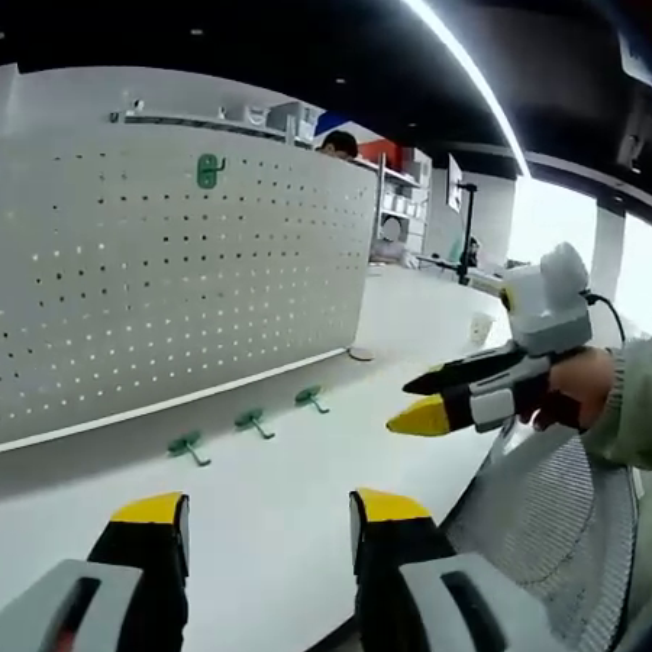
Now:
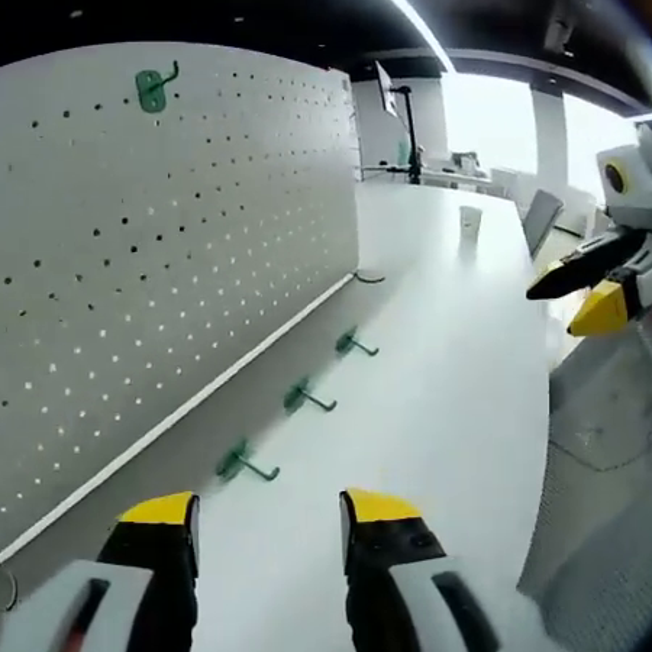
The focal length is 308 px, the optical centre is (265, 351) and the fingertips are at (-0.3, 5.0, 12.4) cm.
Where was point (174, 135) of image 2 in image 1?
[216, 207]
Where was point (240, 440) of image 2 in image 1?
[193, 432]
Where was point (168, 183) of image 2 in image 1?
[202, 241]
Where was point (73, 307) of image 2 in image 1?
[97, 308]
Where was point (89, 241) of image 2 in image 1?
[121, 267]
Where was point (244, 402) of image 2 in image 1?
[208, 413]
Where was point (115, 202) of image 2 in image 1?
[156, 245]
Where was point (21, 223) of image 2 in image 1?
[81, 242]
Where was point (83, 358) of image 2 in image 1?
[90, 344]
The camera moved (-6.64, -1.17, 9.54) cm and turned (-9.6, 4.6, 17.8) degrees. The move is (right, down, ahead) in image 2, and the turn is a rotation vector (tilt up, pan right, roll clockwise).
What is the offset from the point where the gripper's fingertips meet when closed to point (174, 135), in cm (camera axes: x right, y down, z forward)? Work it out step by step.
Same point in image 1: (216, 207)
Lens distortion: too large to triangulate
Depth by eye ≈ 20.8 cm
Right of the camera ≈ -7.8 cm
Down from the camera ≈ -18.6 cm
Offset = (right, down, depth) - fingertips = (-7.8, -18.6, 20.8) - (-0.3, 5.0, 12.4) = (-7.5, -23.6, 8.4) cm
Between the fingers? no
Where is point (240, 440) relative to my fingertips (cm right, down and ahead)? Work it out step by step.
Same point in image 1: (193, 432)
Lens distortion: small
Without the rotation = (193, 432) rotated by (9.6, -4.6, -17.8) degrees = (190, 402)
Shift in x = 190 - 240 = -50 px
Pixels from centre = 190 - 265 = -75 px
Depth = (focal length × move right - pixels from centre × move ahead) / shift = (308 × (-6.64) - (-75) × 9.54) / (-50) = (-2045.12 - (-715.5)) / (-50) = -1329.62 / (-50) = 26.6 cm
Right of the camera ≈ -2.3 cm
Down from the camera ≈ 7.9 cm
Offset = (right, down, depth) - fingertips = (-2.3, 7.9, 26.6) - (-0.3, 5.0, 12.4) = (-2.0, 2.9, 14.2) cm
Between the fingers? no
